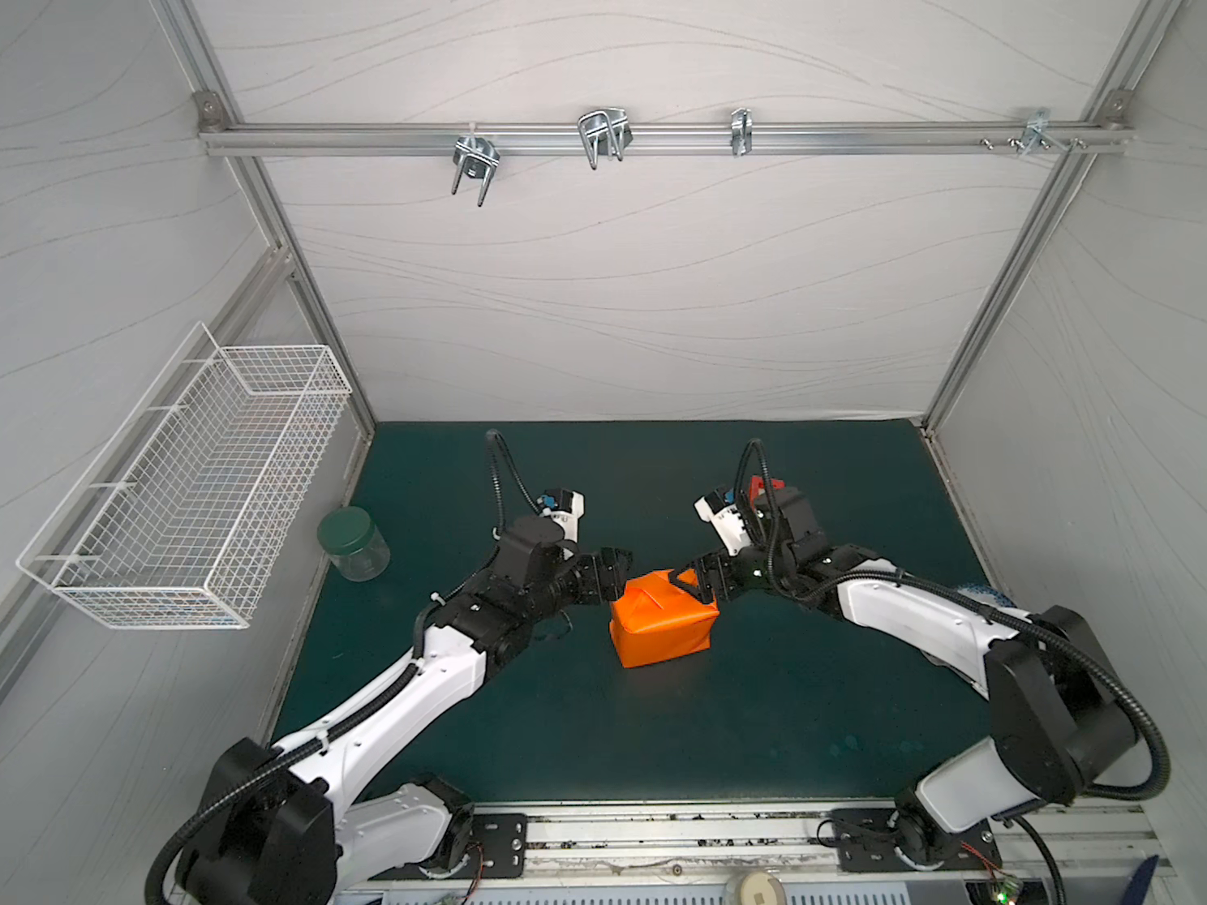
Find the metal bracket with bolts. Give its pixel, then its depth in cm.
(1038, 133), 78.6 cm
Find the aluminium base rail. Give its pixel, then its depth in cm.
(716, 844), 76.5 cm
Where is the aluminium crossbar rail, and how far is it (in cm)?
(1075, 138), 81.6 cm
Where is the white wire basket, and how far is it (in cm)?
(185, 514), 70.0 cm
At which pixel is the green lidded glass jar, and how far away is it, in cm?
(360, 551), 94.0 cm
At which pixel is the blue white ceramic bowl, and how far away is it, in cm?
(981, 593), 93.9 cm
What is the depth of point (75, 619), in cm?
57.2
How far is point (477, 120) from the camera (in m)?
0.813
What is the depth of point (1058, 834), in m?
0.777
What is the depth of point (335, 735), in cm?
45.1
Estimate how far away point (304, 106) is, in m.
0.821
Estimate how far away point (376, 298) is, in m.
1.039
